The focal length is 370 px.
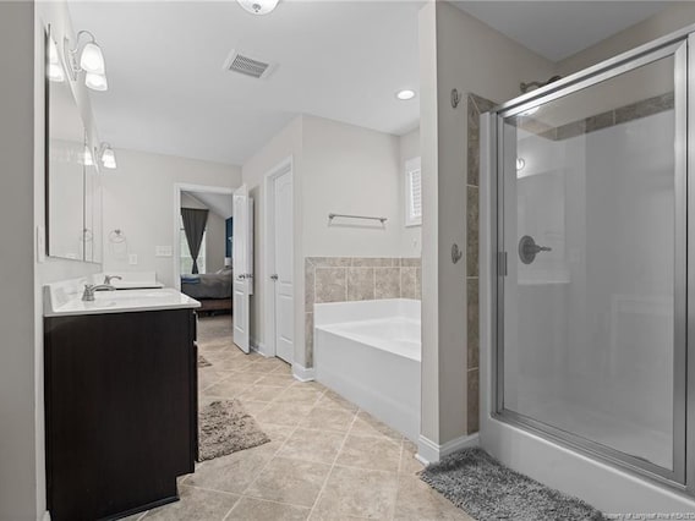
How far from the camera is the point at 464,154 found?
6.73ft

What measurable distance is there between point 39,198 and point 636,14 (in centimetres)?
306

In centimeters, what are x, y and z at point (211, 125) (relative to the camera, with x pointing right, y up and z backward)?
(-134, 133, -362)

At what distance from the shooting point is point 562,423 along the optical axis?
1.84 metres

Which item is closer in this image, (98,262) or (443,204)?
(443,204)

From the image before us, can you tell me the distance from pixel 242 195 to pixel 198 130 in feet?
2.89

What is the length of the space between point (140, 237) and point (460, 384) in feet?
13.2

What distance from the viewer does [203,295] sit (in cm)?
718

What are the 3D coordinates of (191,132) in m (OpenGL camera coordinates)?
(-1.62, 1.33, -3.82)

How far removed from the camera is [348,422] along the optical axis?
8.00 feet

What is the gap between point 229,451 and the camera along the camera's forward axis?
2036 mm

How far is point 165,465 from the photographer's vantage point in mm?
1605

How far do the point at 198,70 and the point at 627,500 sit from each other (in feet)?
10.8

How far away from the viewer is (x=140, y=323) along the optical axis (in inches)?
61.5

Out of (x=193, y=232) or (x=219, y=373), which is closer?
(x=219, y=373)

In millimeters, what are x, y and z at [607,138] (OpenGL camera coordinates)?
(1421, 667, -2058)

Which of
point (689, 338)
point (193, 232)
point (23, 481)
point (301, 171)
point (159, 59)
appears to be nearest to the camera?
point (23, 481)

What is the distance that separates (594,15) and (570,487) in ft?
8.06

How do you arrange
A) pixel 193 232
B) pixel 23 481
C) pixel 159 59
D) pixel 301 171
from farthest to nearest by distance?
pixel 193 232 → pixel 301 171 → pixel 159 59 → pixel 23 481

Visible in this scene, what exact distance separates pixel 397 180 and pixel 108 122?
288 cm

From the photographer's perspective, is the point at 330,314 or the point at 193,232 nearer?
the point at 330,314

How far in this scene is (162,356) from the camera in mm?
1603

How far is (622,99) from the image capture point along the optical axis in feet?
5.86
